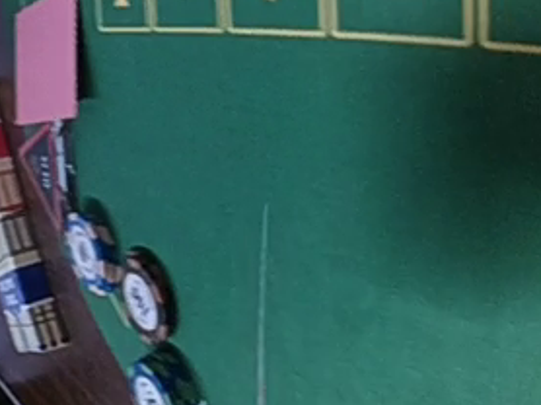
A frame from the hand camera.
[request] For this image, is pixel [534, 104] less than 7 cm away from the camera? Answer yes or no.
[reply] No
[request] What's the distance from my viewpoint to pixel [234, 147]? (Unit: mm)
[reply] 212 mm
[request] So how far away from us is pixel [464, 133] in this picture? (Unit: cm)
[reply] 14.5 cm
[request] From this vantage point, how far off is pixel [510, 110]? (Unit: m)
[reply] 0.134 m
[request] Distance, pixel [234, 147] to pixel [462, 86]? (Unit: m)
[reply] 0.089 m
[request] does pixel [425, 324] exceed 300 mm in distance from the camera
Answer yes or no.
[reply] No
